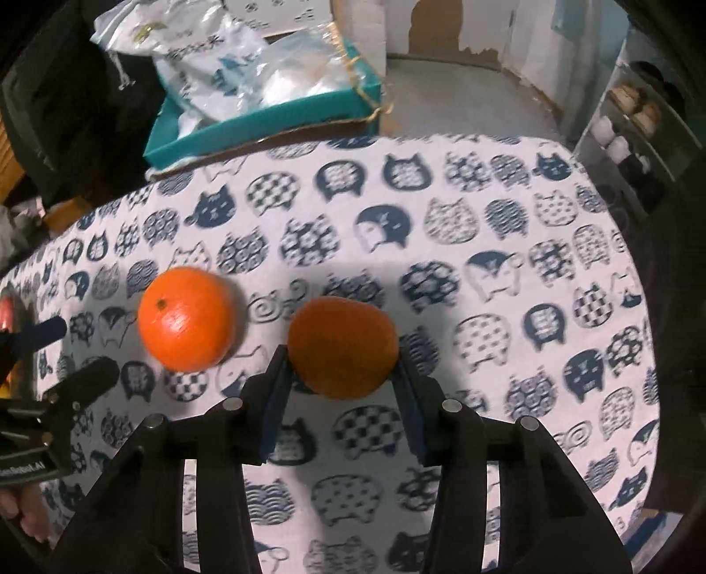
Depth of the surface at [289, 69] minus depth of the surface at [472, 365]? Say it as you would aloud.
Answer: fourteen centimetres
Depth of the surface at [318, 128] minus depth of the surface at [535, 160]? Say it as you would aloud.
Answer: fourteen centimetres
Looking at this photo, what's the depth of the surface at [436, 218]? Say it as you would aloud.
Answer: eighteen centimetres
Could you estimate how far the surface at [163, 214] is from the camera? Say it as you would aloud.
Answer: twenty centimetres
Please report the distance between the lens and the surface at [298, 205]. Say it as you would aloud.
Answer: nineteen centimetres
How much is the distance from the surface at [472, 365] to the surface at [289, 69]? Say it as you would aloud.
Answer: forty-one centimetres
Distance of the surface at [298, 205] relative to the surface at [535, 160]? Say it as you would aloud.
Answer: twenty-two centimetres
